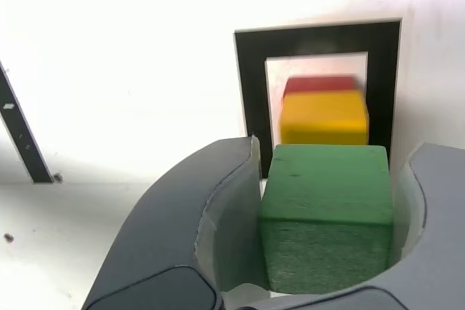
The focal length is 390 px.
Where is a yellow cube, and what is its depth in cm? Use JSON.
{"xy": [332, 116], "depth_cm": 18.5}
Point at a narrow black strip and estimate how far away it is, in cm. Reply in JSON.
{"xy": [12, 117], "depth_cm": 29.5}
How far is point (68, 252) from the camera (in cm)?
36.6
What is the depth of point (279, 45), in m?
0.237
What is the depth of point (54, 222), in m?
0.348
